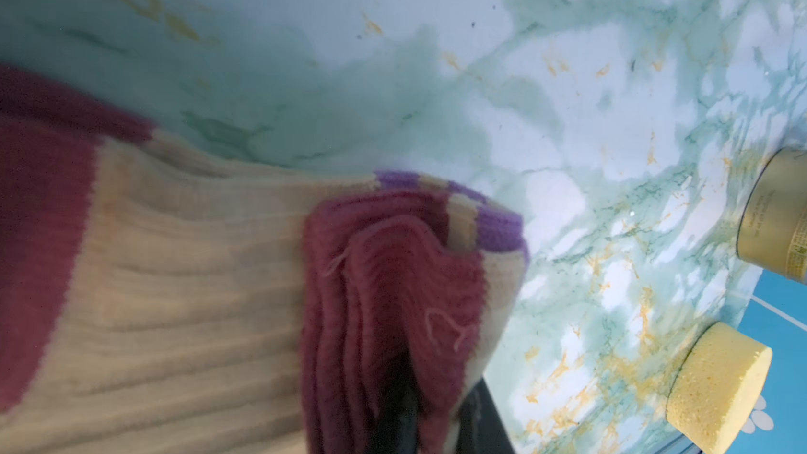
[request] Which direction of camera yaw, right or left, would bring the yellow sponge disc at <716, 387> closer to the middle of the image?
[reply] right
[request] Using clock directions with 12 straight ahead, is the round tin at <795, 211> nearer 9 o'clock or 3 o'clock for someone behind the camera facing the same way?
[reply] 3 o'clock
